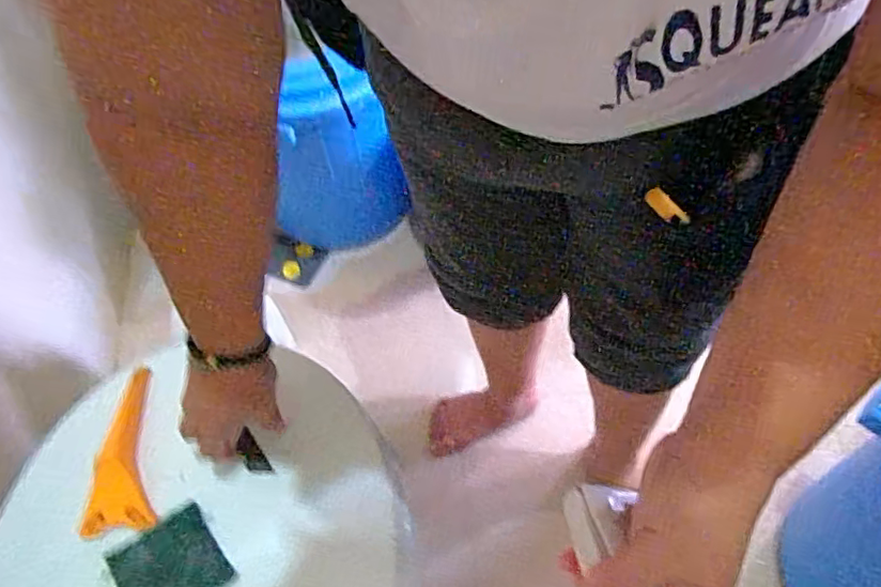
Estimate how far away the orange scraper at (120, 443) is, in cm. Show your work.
Edges: (138, 367), (143, 531)
True size ~ 14.3 cm
Size in pixels = sqrt((143 - 138)**2 + (531 - 367)**2) = 164 px
Focal length ~ 600 px
Distance from the camera = focal length * true size / size in pixels = 600 * 14.3 / 164 = 52.3 cm
